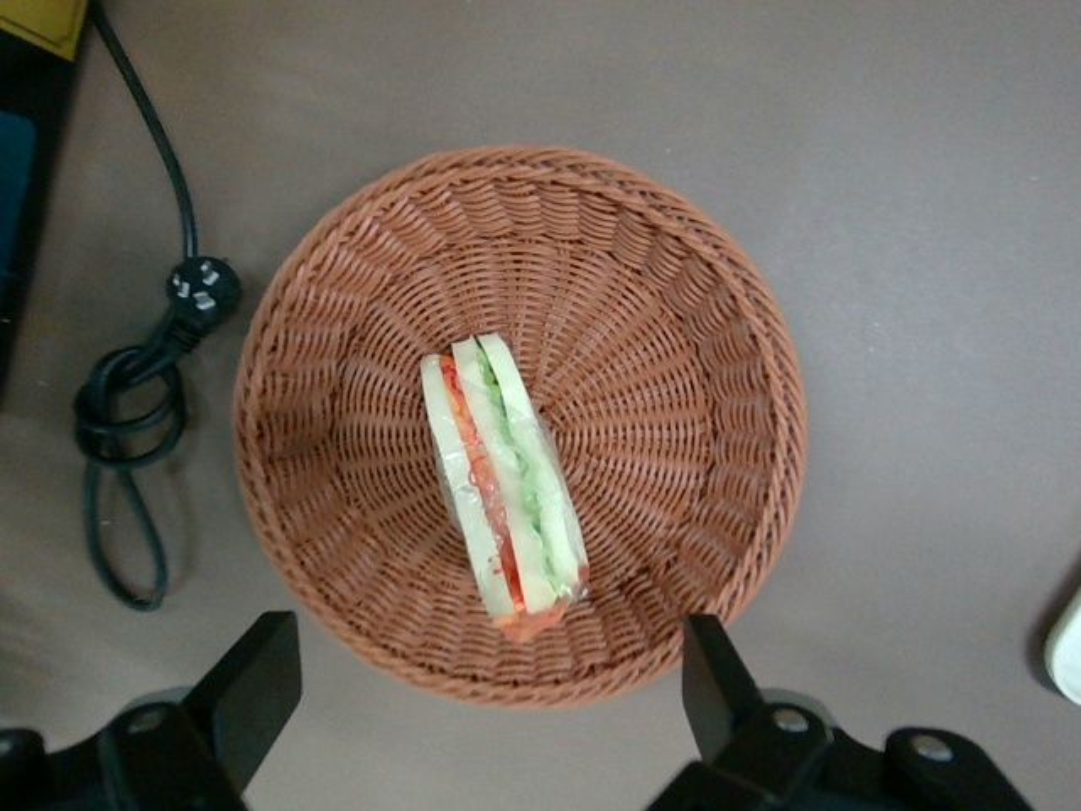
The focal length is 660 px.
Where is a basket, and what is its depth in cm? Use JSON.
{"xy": [676, 303], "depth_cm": 35.5}
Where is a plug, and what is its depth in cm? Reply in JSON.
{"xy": [203, 293], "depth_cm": 35.4}
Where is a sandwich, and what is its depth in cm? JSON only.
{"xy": [502, 490], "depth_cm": 30.1}
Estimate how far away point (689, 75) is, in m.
0.35
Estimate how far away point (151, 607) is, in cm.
41.5
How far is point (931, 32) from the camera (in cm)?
34.3
